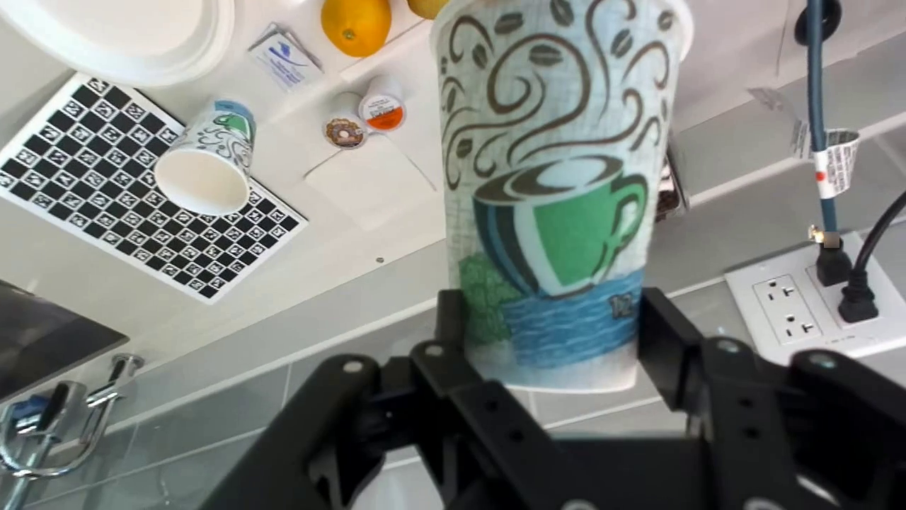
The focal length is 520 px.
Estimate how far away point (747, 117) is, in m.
0.602
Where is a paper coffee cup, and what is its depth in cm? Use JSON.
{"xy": [558, 68], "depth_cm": 12.5}
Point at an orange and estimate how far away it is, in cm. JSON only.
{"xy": [344, 23], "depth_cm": 46.8}
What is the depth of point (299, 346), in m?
0.839
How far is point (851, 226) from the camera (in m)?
0.492
